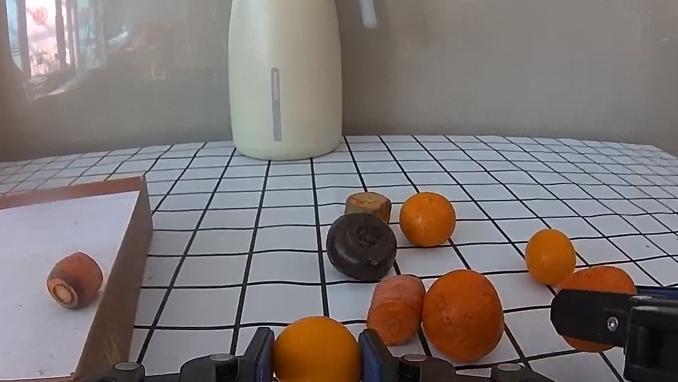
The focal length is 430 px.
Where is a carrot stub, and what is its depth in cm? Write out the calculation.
Location: (396, 309)
Endpoints: (370, 303), (421, 314)
Apparent size = √((421 - 370)² + (314 - 303)²) = 52 px
Actual size ≈ 2.5 cm
Depth = focal length · actual size / apparent size = 430 · 2.5 / 52 = 20.7 cm
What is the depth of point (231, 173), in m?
0.449
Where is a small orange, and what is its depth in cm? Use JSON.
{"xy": [316, 354], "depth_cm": 13.2}
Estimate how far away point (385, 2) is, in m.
0.526
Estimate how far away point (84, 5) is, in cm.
50.3
